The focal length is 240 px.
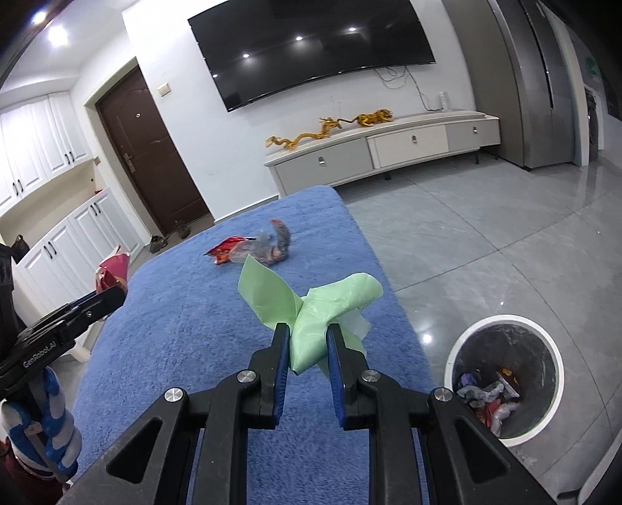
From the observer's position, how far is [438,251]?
89.4 centimetres

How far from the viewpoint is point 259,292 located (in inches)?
5.17

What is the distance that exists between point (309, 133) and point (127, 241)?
2.057 metres

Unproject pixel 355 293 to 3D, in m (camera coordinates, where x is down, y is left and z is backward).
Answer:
(0.013, -0.026, -0.128)

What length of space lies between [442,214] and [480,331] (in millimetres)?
912

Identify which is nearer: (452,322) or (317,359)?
(317,359)

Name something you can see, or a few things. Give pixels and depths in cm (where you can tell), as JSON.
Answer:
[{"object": "red wrapper", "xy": [225, 248], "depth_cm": 37.1}, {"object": "white round bin", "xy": [505, 373]}, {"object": "grey crumpled wrapper", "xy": [274, 246]}, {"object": "crumpled green plastic bag", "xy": [315, 310], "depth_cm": 12.7}]

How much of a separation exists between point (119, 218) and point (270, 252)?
8.250 feet

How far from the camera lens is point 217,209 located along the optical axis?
175.7 cm

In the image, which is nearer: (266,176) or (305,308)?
(305,308)

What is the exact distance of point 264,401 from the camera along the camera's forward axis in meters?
0.068

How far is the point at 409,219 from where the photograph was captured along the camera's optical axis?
1.134 m

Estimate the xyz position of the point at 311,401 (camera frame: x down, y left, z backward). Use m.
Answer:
(0.105, -0.003, -0.172)

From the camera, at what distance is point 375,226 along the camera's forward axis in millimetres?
1184

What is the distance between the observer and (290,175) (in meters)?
1.377

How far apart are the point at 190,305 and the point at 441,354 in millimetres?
651

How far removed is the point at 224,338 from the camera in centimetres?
26.0

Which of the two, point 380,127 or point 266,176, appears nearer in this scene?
point 380,127
